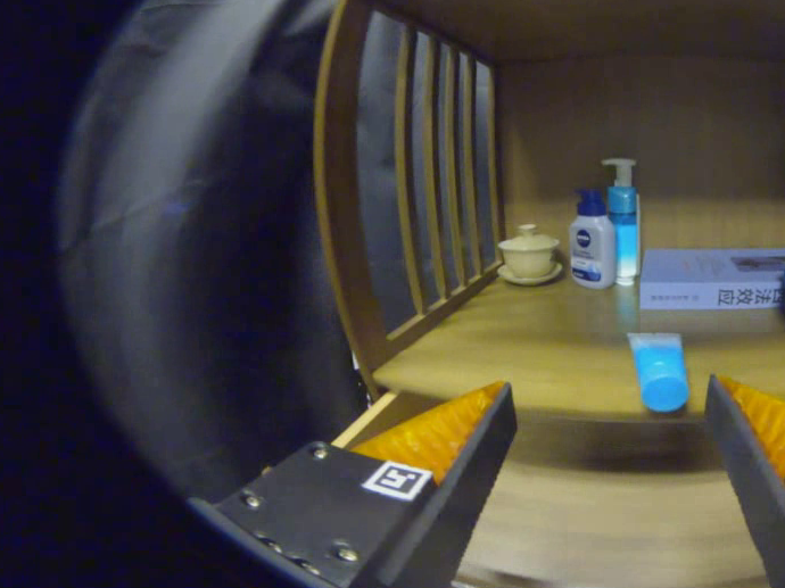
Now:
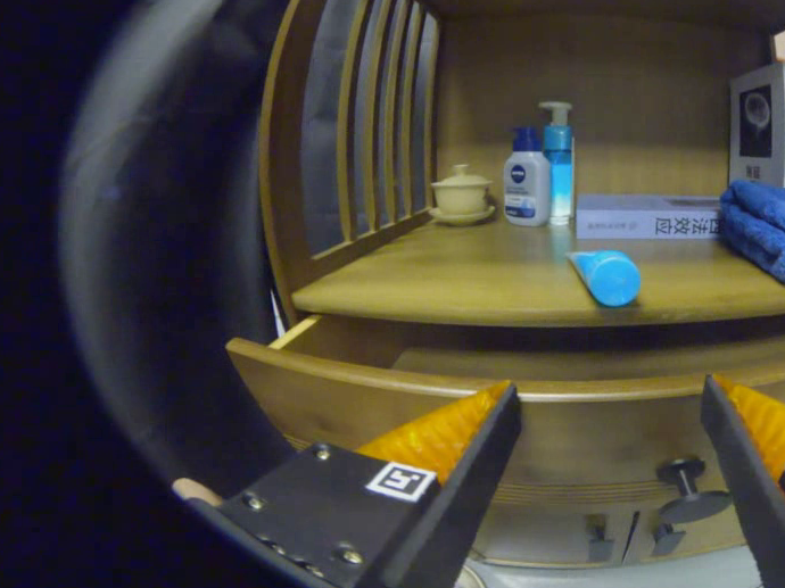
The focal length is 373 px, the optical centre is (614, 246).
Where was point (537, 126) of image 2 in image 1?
[601, 189]
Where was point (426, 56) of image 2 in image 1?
[482, 104]
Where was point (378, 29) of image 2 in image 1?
[424, 90]
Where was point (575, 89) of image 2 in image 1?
[638, 136]
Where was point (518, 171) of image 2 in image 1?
[583, 235]
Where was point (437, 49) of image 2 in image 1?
[493, 95]
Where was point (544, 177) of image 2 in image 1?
[609, 241]
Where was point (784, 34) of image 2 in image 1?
out of view
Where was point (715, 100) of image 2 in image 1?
[782, 145]
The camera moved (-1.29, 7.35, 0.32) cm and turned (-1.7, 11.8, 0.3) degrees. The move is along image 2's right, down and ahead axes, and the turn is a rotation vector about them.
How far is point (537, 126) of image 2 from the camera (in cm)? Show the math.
Same point in image 1: (601, 189)
Lens distortion: too large to triangulate
Estimated depth ≈ 51.4 cm
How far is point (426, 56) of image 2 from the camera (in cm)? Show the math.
Same point in image 1: (482, 104)
Lens distortion: too large to triangulate
Estimated depth ≈ 43.4 cm
